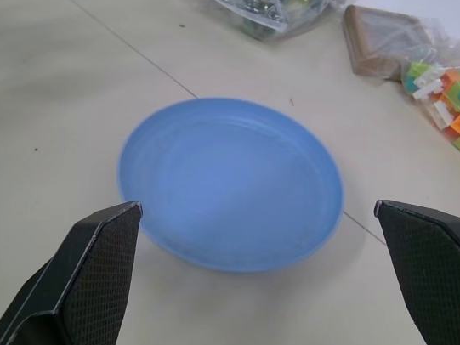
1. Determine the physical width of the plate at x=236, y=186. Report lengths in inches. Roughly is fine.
I'd put it at 8 in.
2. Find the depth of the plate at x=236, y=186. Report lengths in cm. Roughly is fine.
32 cm.
